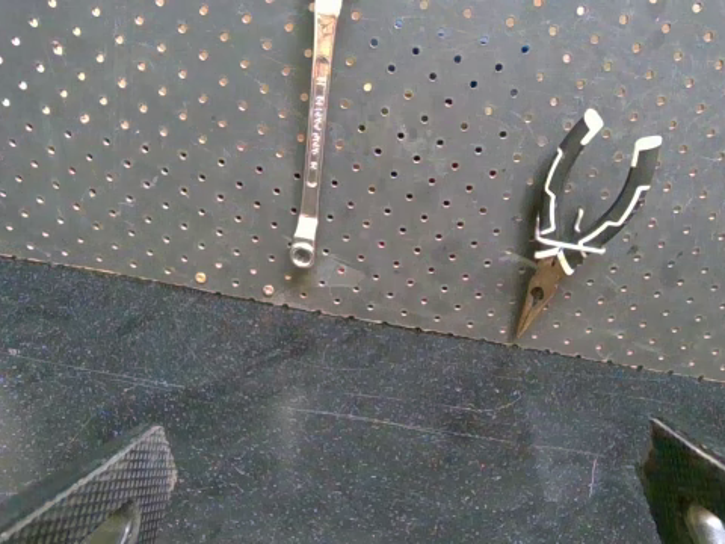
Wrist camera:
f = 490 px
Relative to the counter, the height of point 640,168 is 6 inches.
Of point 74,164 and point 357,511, point 357,511 is lower.
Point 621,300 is 2 inches above the counter.
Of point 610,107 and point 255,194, point 255,194 is lower.
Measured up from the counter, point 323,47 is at 7 inches.
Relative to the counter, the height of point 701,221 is 5 inches.
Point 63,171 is 3 inches above the counter.
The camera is 9 inches above the counter.
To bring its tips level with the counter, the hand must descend 6 inches.
